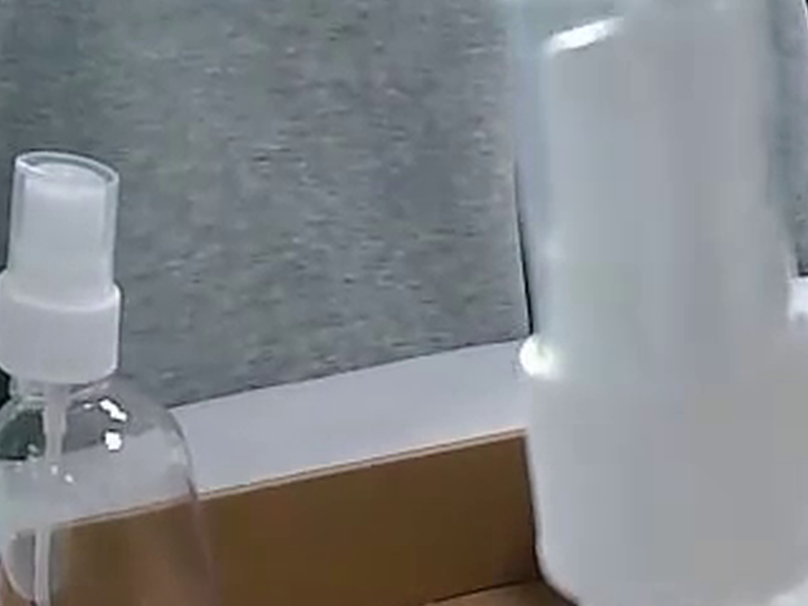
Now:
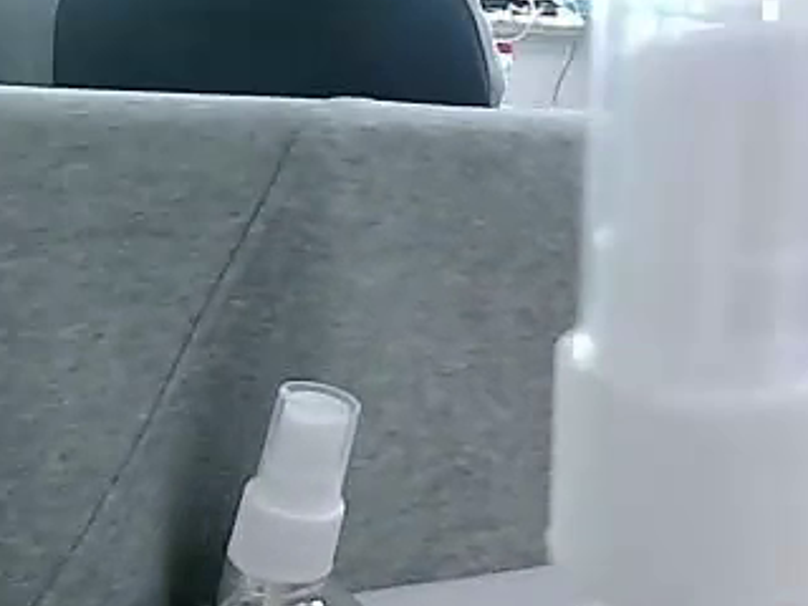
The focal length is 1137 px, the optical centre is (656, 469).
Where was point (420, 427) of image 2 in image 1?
[238, 220]
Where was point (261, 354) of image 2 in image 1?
[40, 144]
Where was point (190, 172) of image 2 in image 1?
out of view
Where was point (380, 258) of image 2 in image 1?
[162, 24]
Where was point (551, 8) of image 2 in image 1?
out of view
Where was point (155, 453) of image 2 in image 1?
out of view
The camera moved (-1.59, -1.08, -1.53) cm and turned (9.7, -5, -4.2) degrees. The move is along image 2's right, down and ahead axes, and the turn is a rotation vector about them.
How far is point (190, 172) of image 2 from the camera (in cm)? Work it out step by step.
In image 1: out of view, so can't triangulate
Depth by eye ≈ 38.3 cm
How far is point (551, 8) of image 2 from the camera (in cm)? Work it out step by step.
In image 1: out of view, so can't triangulate
Depth by eye ≈ 244.0 cm
